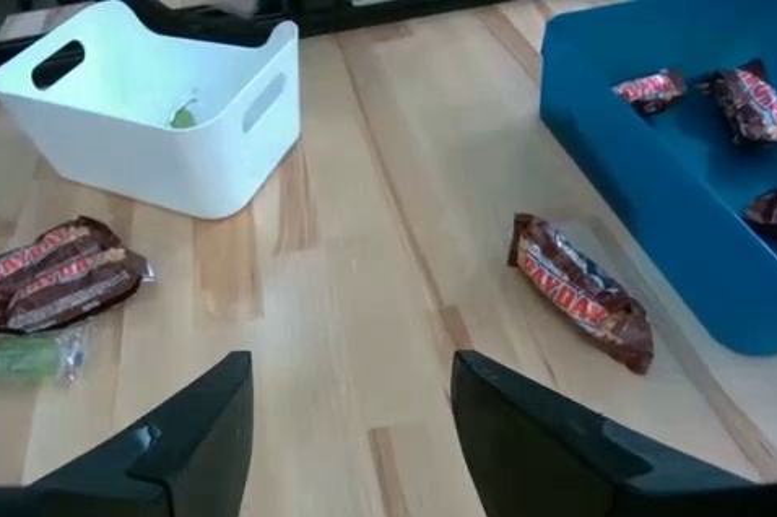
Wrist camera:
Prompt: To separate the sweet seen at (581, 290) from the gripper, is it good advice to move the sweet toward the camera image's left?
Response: No

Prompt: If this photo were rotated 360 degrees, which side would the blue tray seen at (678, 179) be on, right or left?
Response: Right

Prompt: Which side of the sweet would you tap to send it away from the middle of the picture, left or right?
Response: Left

